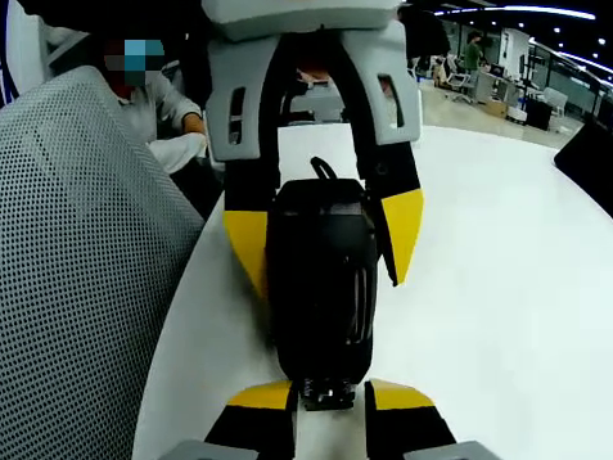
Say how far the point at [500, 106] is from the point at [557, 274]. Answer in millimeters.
~4730 millimetres

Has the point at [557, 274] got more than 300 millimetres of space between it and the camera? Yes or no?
No

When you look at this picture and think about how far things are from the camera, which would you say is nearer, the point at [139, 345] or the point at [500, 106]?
The point at [139, 345]

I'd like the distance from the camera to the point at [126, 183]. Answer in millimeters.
~192 millimetres

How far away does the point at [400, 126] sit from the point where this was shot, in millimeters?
~112 millimetres

